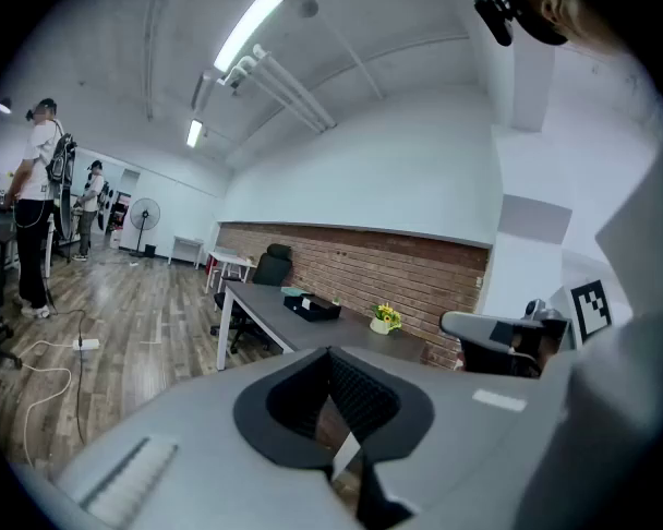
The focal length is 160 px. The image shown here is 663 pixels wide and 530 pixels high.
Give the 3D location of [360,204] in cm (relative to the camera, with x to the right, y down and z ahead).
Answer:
(24.5, -51.6, 134.4)

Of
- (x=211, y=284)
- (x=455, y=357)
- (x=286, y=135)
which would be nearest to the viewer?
(x=455, y=357)

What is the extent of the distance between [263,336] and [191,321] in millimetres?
943

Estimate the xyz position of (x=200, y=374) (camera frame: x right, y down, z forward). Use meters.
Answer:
(-1.024, 0.851, 0.928)

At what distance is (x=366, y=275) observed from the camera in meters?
1.331

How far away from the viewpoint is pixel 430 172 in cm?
102.6

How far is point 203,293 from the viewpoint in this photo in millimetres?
2505

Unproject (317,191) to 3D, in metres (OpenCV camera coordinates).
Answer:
(-0.148, -0.803, 1.704)

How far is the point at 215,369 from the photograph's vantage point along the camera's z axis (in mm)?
1059

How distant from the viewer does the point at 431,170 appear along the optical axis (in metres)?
1.023

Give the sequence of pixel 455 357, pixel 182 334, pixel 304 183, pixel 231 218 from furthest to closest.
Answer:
pixel 231 218 → pixel 304 183 → pixel 182 334 → pixel 455 357

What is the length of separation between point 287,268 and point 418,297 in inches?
53.07

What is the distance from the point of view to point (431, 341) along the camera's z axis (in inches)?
37.18

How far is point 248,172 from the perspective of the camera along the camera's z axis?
11.366 ft

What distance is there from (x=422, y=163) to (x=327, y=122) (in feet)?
4.898

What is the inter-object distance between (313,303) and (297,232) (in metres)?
1.234

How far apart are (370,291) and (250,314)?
0.889 meters

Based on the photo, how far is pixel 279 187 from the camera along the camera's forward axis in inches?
88.63

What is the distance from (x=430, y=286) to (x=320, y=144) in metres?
2.132

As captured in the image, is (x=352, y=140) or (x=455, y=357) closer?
(x=455, y=357)

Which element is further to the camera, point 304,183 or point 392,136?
point 304,183

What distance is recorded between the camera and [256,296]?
984 mm
